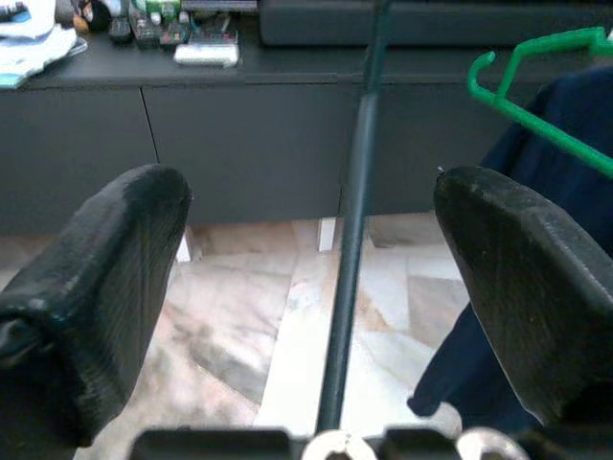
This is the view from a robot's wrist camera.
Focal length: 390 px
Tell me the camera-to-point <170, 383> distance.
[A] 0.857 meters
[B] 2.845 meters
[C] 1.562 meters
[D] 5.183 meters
[A] 0.857 meters
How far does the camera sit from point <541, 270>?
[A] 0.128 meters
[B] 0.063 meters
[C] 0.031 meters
[B] 0.063 meters
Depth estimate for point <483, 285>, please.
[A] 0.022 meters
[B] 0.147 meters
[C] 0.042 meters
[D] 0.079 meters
[D] 0.079 meters
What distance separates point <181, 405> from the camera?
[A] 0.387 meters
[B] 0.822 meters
[B] 0.822 meters
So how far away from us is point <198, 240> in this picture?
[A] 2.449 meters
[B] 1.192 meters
[B] 1.192 meters
